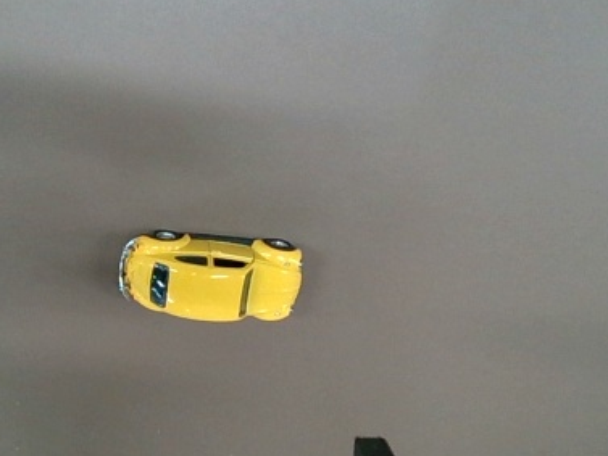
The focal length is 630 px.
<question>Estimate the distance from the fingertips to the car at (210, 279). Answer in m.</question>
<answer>0.191</answer>
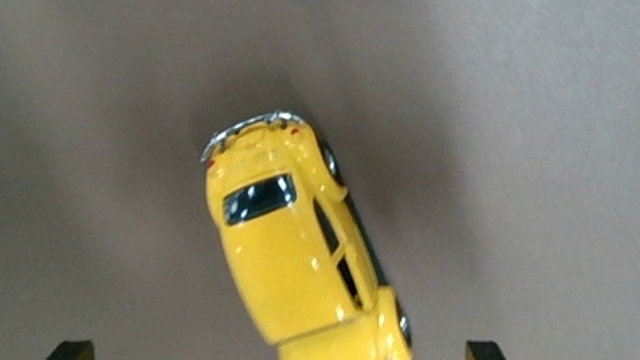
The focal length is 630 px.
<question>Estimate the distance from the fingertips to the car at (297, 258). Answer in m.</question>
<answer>0.044</answer>
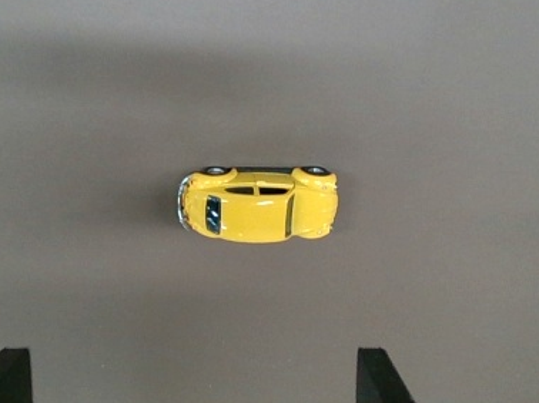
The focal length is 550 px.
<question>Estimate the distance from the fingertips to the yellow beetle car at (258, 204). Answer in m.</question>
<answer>0.195</answer>
